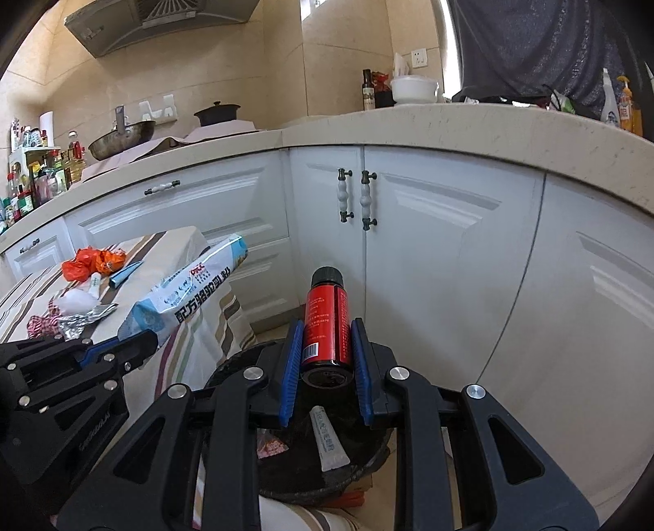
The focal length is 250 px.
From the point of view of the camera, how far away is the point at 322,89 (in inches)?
30.62

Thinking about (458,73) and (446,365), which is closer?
(446,365)

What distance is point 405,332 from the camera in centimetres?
50.1

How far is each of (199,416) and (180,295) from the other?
0.113m

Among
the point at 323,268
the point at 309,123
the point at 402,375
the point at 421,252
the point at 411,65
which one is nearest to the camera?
the point at 402,375

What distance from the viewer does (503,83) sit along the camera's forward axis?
1.718ft

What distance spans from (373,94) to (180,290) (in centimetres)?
92.4

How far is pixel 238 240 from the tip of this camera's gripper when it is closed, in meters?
0.119

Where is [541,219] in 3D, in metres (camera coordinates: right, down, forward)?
(0.238, -0.050, 0.203)

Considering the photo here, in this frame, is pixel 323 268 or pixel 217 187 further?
pixel 217 187

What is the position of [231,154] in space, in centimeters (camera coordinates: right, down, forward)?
(-29.0, -32.7, 66.9)

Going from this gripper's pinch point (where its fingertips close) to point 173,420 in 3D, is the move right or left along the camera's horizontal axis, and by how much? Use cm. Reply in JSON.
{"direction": "left", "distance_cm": 4.4}

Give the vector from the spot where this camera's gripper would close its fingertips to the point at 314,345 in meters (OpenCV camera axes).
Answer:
(-0.007, -0.001, -0.025)

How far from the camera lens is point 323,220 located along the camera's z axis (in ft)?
2.257

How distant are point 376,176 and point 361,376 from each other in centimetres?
42.0

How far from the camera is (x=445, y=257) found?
35.7 cm

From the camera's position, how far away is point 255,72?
1008 mm

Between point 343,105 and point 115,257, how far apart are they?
2.970 feet

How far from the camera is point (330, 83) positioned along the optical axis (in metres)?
0.780

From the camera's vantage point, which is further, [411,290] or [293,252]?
[293,252]

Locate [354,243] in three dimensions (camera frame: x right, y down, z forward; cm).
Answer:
(6.3, -4.6, 58.2)

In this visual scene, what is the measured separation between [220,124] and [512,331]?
102.9 cm

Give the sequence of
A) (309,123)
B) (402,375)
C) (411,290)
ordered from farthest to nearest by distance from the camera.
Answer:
1. (309,123)
2. (411,290)
3. (402,375)

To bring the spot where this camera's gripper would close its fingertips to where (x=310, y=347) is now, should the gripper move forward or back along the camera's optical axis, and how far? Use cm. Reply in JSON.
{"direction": "back", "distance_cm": 2.5}

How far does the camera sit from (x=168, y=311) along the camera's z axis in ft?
0.464

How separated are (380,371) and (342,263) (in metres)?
0.589

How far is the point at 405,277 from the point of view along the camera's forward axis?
0.457 meters
